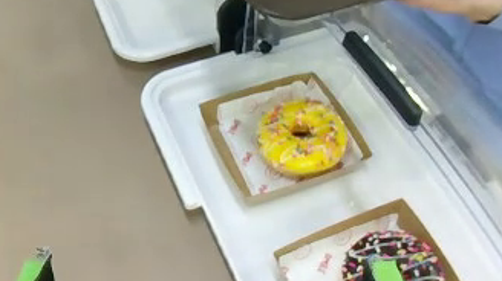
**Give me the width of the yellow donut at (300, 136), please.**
9.0 centimeters wide.

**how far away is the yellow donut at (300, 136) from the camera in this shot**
Roughly 55.5 centimeters from the viewpoint.

